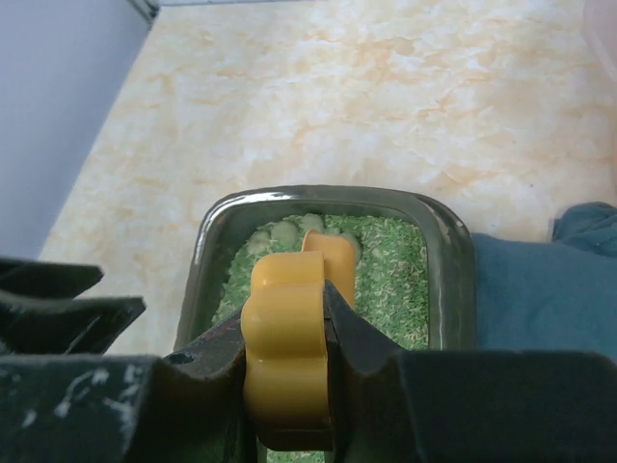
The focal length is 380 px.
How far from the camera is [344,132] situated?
46.1 cm

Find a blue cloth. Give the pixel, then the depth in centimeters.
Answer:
(540, 289), 29.6 centimeters

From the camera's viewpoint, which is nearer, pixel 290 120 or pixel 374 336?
pixel 374 336

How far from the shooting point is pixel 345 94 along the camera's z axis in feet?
1.57

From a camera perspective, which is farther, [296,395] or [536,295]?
[536,295]

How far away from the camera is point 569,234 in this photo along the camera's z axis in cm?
31.2

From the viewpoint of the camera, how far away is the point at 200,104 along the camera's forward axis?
56.2 centimetres

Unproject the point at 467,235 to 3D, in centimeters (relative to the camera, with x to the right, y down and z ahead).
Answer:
(13.1, 0.1, 31.0)

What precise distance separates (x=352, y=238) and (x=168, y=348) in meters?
0.26

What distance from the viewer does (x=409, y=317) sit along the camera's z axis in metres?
0.34

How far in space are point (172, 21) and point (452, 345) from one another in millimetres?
683

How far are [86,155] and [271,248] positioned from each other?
0.46 m

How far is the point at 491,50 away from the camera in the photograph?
430 millimetres

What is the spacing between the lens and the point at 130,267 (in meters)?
0.51

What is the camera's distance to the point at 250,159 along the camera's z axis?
1.630 ft

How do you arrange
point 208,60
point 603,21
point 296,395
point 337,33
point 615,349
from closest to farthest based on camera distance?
point 296,395, point 615,349, point 603,21, point 337,33, point 208,60

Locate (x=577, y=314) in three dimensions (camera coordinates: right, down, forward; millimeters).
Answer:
(204, 61, 283)

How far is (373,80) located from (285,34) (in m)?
0.17
